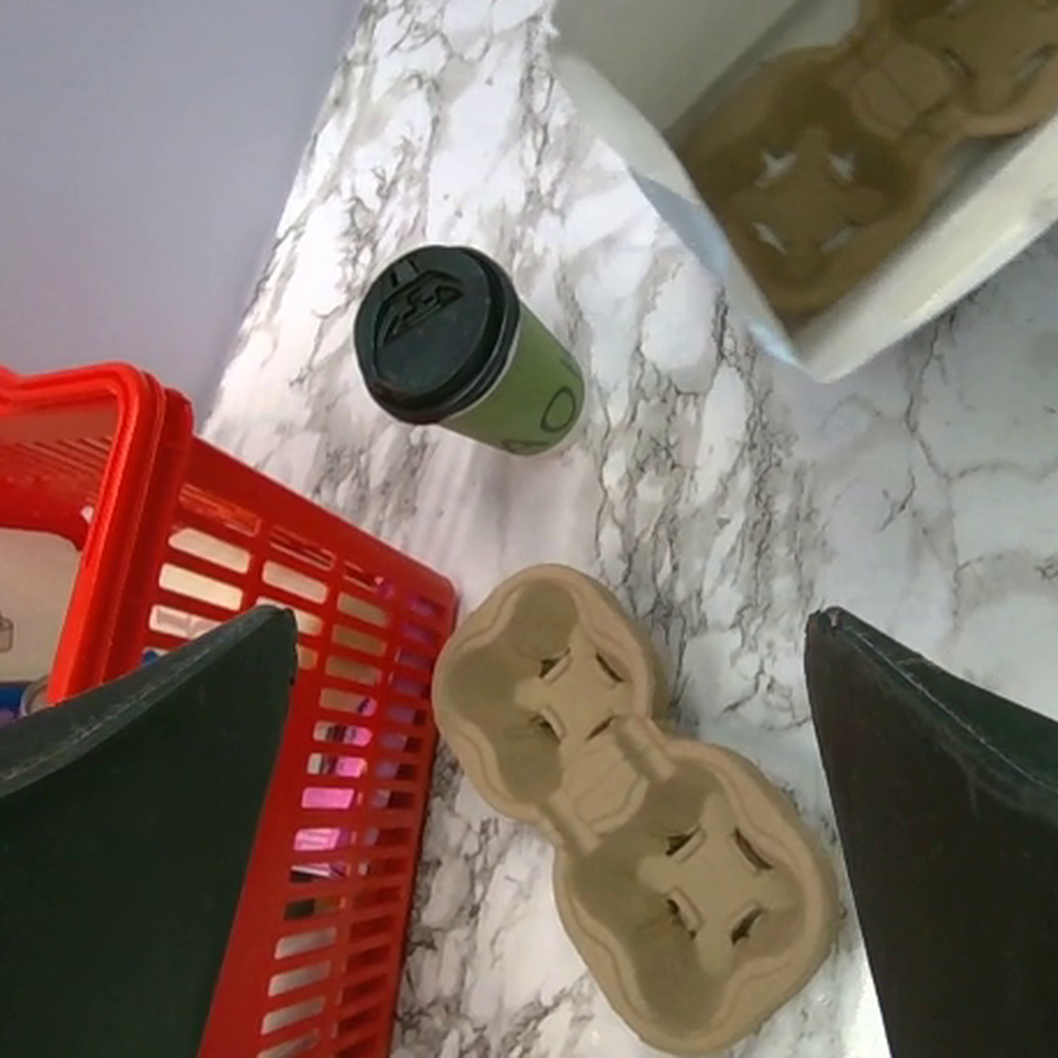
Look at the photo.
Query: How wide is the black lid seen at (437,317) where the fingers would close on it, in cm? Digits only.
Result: 8.5
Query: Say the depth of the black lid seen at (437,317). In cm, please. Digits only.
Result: 43.2
